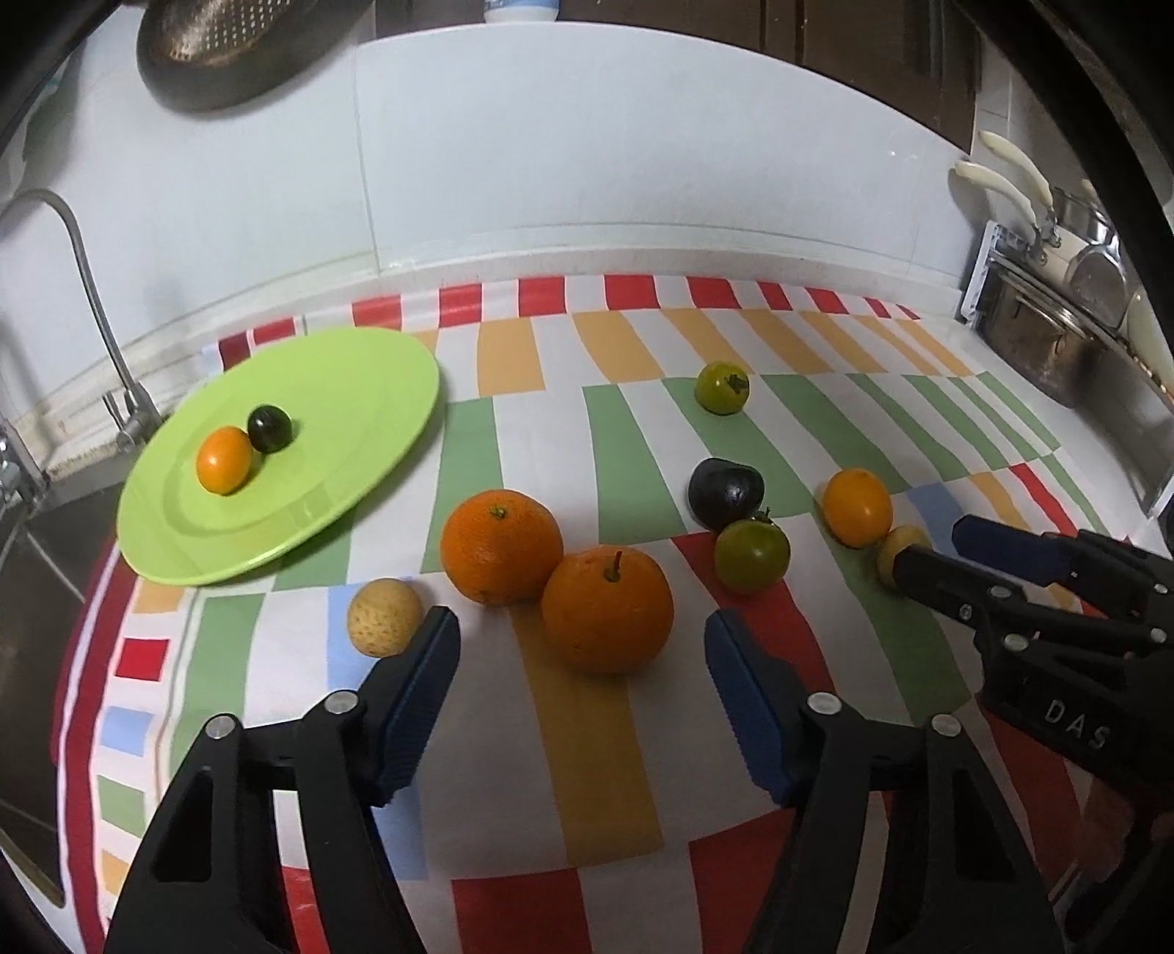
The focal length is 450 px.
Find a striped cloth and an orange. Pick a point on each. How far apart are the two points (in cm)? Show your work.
Striped cloth: pixel (601, 816), depth ~ 10.5 cm
Orange: pixel (499, 541), depth ~ 13.7 cm
Difference across the image ~ 8.3 cm
Depth difference = 13.7 - 10.5 = 3.2 cm
Straight-line distance = sqrt(difference across the image**2 + depth difference**2) = sqrt(8.3**2 + 3.2**2) = 8.9 cm
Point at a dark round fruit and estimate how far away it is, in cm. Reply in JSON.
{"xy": [271, 428], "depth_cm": 19.9}
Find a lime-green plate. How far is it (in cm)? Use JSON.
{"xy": [356, 392], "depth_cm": 24.2}
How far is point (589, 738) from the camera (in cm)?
12.2
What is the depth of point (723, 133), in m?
0.276
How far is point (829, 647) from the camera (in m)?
0.140
